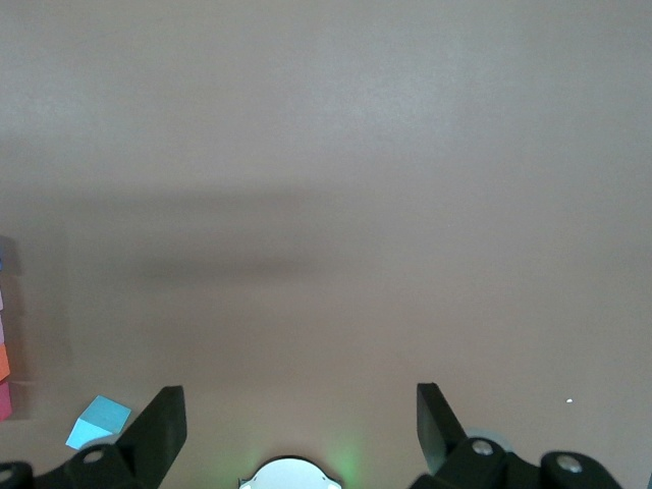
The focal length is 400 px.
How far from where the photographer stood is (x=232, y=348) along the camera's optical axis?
26.07 inches

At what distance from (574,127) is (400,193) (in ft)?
0.858

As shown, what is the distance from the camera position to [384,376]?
26.59 inches

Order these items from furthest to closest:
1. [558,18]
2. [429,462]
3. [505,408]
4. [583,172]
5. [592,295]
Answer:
[505,408] → [592,295] → [583,172] → [558,18] → [429,462]

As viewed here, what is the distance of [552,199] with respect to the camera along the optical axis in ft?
1.931

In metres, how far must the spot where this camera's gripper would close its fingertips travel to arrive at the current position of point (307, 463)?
0.653

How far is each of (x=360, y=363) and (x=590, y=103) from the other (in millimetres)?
523

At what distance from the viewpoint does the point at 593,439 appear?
2.330 ft

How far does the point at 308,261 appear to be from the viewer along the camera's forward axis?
618 mm

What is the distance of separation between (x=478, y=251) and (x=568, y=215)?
0.144m

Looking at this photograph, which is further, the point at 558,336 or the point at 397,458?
the point at 397,458

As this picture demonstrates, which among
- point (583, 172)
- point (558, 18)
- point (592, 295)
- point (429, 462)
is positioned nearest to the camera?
point (429, 462)

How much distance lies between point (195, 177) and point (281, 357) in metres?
0.323

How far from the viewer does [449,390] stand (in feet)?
2.238

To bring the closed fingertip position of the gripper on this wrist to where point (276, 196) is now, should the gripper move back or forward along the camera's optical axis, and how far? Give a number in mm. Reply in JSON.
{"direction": "forward", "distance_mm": 424}

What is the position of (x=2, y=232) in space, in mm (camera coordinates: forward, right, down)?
(603, -504, -21)

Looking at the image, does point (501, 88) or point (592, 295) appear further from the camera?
point (592, 295)

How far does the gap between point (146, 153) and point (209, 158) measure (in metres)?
0.092

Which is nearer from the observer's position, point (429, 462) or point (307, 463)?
point (429, 462)

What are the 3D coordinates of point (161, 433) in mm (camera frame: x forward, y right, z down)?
(127, -54, 61)

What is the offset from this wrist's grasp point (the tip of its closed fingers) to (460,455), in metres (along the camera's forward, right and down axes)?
(-0.060, 0.046, -0.004)

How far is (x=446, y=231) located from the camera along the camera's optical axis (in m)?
0.604

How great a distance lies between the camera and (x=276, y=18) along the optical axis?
52.0cm

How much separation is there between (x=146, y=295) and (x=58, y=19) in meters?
0.404

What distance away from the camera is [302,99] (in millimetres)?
549

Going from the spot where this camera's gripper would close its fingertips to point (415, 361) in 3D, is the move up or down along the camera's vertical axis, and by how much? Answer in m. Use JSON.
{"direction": "down", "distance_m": 0.135}

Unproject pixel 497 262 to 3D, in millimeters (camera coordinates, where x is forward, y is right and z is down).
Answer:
(617, 265, 26)
